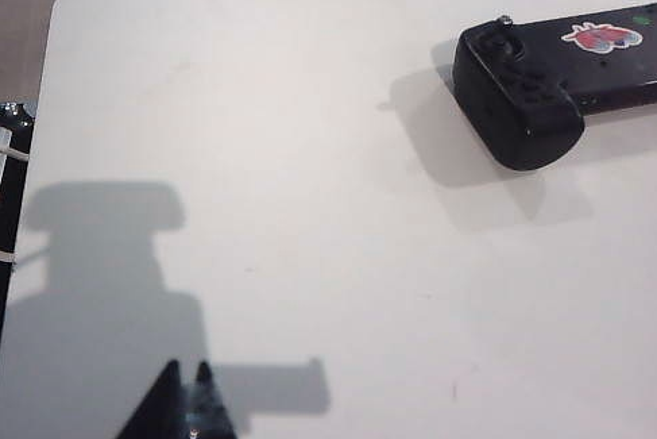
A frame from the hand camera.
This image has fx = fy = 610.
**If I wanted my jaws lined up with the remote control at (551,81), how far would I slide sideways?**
19.0 cm right

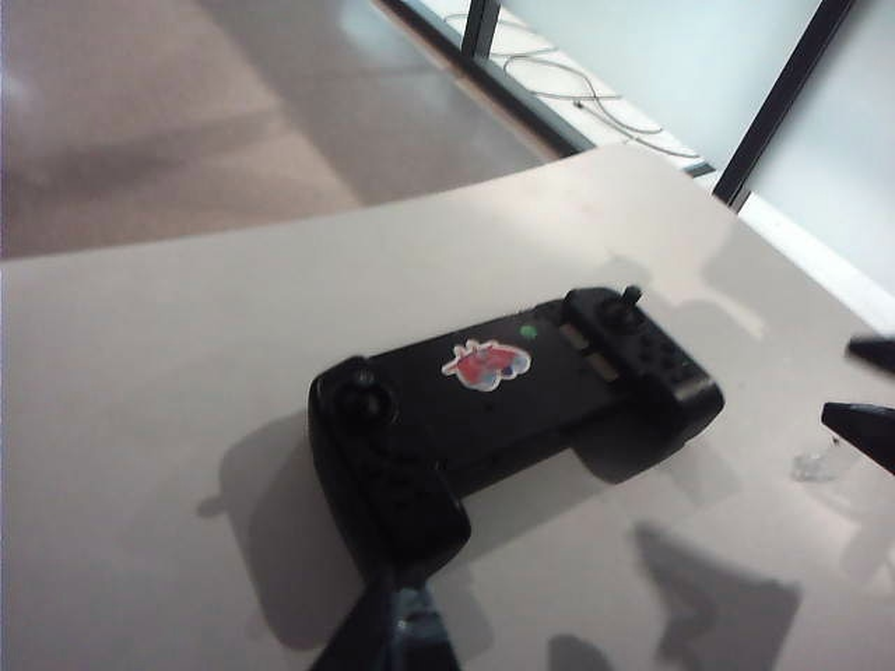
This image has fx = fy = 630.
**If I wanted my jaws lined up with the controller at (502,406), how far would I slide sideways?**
2.9 cm right

